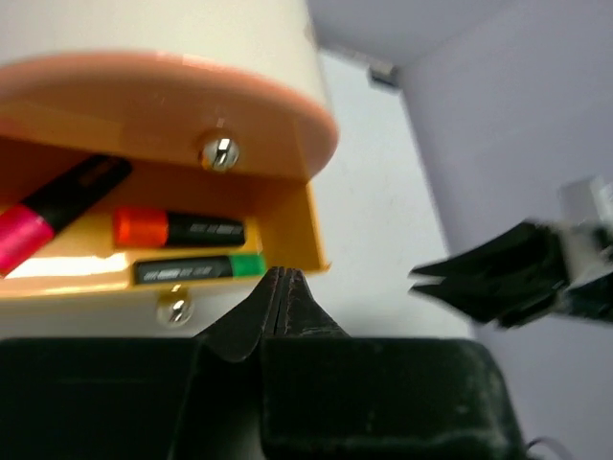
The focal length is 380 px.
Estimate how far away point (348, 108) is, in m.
0.684
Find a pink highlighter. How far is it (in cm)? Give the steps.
Position in the image: (33, 222)
Edges: (40, 189), (68, 224)
Size in pixels = √((68 − 40)² + (224 − 189)²) = 45 px
Physical size ≈ 2.7 cm
Distance = focal length × physical size ÷ size in pixels = 380 × 2.7 ÷ 45 = 22.8 cm
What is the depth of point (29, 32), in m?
0.139
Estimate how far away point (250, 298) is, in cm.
10.8
